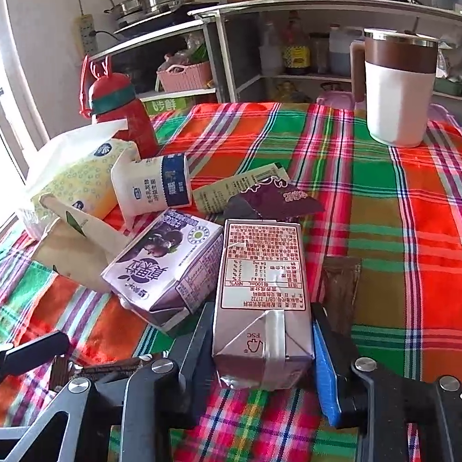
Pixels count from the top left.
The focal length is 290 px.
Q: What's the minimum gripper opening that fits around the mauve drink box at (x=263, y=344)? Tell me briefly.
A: roughly 0.036 m
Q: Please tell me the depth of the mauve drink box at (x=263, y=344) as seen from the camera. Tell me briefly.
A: That's 0.097 m.
